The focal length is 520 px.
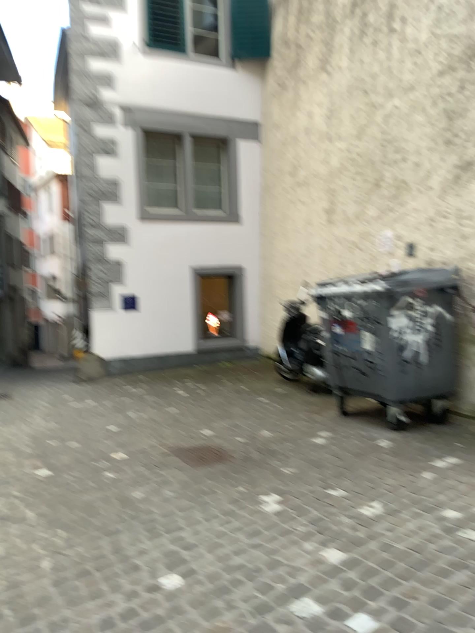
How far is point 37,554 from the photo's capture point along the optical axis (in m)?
2.87

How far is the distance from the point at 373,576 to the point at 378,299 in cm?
250

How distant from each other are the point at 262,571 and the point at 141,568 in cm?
63

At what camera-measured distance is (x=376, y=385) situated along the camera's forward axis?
4.52 meters

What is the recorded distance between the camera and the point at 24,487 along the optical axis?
3.72 m

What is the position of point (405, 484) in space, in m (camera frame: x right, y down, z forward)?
(1.05, 1.09, 3.25)

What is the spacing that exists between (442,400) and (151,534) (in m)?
2.64

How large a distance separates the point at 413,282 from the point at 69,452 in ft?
10.4

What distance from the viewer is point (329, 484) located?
3.36m

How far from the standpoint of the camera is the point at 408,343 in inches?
169

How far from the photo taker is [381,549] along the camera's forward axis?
251 cm

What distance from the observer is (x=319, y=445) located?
4238 millimetres

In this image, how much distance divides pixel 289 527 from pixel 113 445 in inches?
86.0

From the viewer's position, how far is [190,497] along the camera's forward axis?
11.1ft

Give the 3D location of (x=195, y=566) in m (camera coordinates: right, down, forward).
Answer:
(-0.20, 1.24, 2.53)

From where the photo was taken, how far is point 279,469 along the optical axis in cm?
375

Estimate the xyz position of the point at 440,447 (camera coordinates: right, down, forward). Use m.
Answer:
(1.52, 1.03, 3.91)
